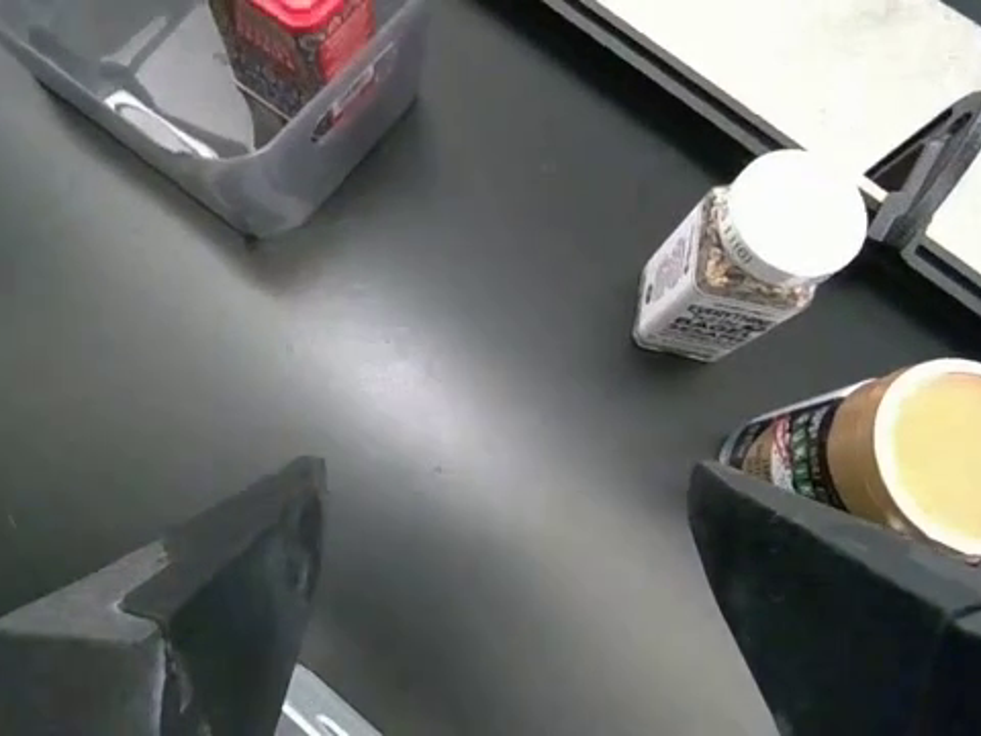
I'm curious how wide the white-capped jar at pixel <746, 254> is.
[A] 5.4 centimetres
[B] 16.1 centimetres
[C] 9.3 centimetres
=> A
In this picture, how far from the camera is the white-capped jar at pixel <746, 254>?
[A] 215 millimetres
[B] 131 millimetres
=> A
